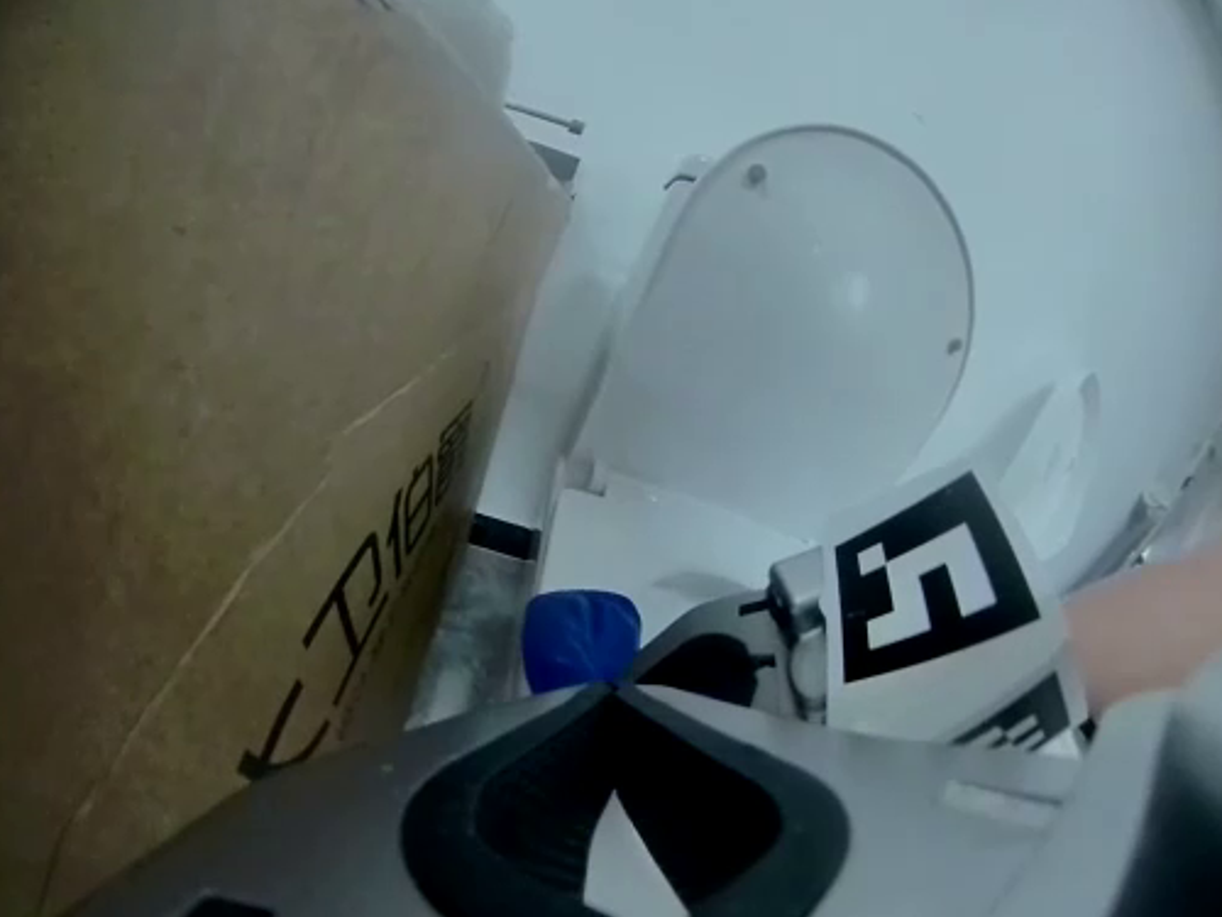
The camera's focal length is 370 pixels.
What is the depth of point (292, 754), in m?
0.116
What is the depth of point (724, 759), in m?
0.062
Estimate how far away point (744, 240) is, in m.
0.252
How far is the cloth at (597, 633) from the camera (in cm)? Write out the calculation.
Real size ~ 6.6 cm
Edges: (522, 646), (638, 627)
Size in pixels = sqrt((638 - 522)**2 + (646 - 627)**2) = 118 px
Distance from the camera = focal length * real size / size in pixels = 370 * 6.6 / 118 = 20.7 cm
